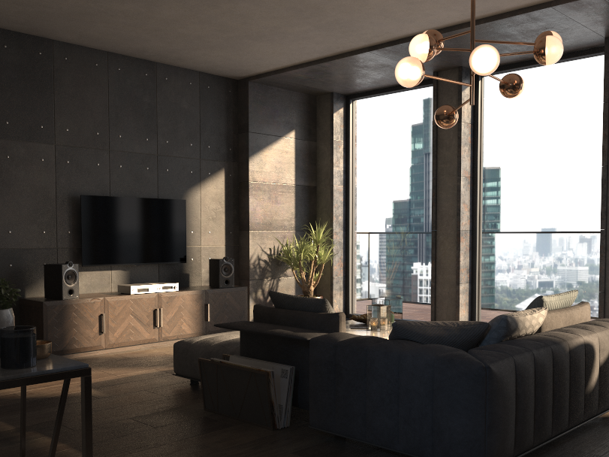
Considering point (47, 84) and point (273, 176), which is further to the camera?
point (273, 176)

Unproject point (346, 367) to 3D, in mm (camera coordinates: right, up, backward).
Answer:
(222, -732, -3463)

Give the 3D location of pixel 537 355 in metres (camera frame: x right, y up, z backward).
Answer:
(1.17, -0.64, -3.28)

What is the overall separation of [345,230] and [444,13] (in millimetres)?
3676

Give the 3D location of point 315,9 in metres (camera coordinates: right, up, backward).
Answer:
(0.09, 1.85, -5.74)

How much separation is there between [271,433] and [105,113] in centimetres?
442

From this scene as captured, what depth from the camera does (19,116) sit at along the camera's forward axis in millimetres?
6385

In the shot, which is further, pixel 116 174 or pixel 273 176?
pixel 273 176

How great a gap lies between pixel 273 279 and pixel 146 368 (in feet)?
9.72

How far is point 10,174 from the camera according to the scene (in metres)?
6.31

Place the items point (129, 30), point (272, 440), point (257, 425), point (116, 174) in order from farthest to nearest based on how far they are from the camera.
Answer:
1. point (116, 174)
2. point (129, 30)
3. point (257, 425)
4. point (272, 440)

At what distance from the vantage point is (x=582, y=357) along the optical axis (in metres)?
3.64

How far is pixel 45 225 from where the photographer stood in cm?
653

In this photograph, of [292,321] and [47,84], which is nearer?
[292,321]

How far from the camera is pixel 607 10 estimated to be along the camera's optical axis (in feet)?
18.3

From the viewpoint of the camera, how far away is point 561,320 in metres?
4.09

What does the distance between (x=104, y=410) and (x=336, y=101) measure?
5.57 m

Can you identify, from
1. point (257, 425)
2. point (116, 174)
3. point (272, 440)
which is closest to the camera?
point (272, 440)

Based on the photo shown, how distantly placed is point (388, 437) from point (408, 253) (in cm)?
511

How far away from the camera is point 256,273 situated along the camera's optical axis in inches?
324

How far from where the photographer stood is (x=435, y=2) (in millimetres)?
5560

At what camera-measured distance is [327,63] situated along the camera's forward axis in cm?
732

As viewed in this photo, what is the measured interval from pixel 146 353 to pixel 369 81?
4177 millimetres
